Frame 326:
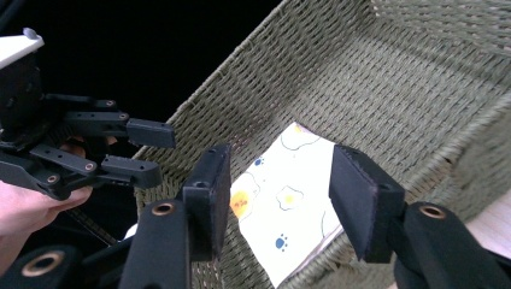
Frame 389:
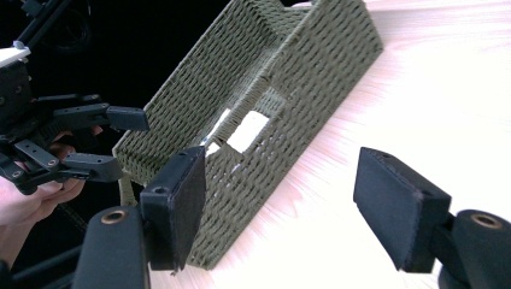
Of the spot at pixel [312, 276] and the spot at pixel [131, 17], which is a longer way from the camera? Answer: The spot at pixel [131, 17].
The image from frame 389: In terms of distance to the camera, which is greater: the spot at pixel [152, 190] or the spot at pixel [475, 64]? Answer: The spot at pixel [475, 64].
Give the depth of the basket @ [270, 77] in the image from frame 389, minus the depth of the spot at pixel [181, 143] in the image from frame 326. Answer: -73 millimetres.
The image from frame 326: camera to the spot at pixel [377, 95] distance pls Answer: 311 millimetres.
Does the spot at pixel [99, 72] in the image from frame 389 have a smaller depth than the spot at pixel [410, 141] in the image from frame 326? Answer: No.
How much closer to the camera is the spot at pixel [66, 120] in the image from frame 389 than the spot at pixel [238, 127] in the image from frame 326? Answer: 125 millimetres.
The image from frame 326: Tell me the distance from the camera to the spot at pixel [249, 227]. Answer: 303 millimetres.
